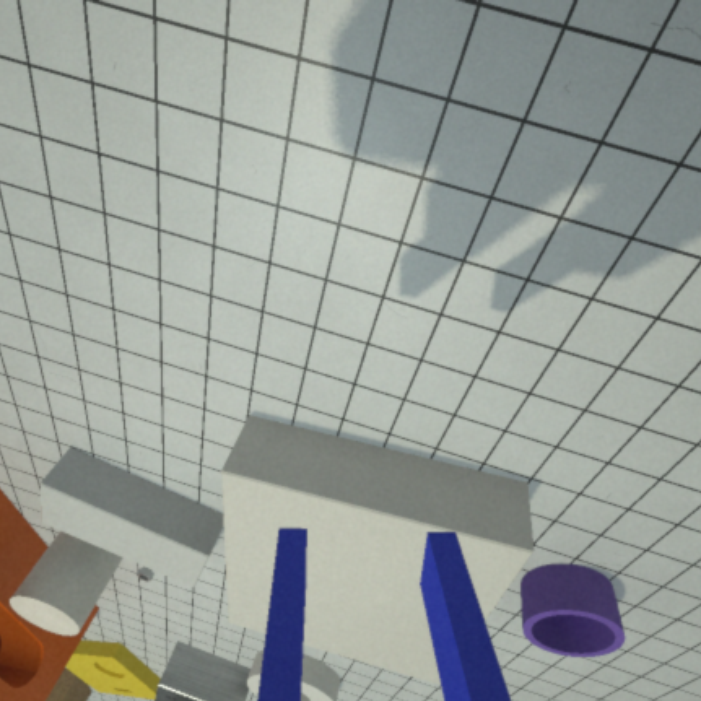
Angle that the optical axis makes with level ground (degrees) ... 53 deg
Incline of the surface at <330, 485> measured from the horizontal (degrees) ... 90 deg
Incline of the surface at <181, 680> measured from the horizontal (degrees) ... 90 deg
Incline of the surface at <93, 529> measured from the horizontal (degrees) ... 0 deg
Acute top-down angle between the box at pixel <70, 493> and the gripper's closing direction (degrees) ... 21 deg
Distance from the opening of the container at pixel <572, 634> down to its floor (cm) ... 2 cm
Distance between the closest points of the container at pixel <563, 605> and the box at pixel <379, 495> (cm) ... 2 cm
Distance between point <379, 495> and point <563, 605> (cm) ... 11 cm
